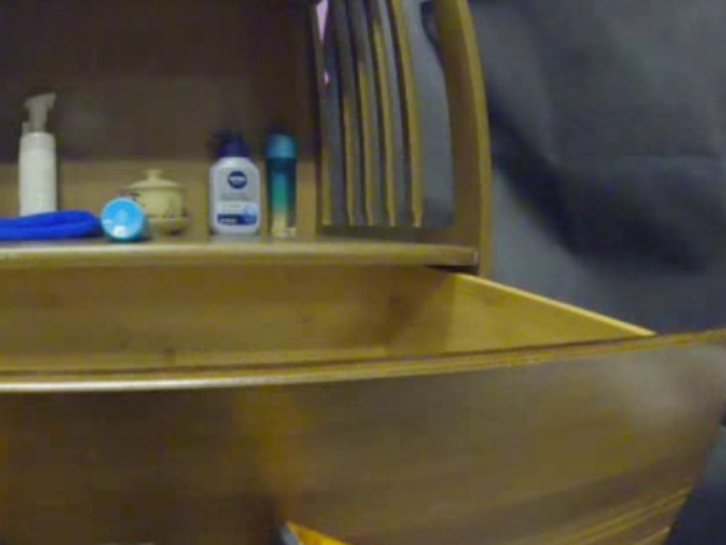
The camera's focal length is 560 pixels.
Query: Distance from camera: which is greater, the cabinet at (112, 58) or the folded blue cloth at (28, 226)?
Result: cabinet
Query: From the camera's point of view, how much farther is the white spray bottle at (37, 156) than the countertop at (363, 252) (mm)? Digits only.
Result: 156
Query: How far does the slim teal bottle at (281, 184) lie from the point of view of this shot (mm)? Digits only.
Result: 698
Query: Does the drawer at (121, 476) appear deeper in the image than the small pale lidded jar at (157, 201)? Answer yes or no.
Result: No.
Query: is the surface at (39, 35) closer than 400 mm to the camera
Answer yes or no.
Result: No.
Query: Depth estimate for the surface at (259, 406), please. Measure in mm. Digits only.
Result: 130
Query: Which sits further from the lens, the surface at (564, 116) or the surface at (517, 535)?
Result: surface at (564, 116)
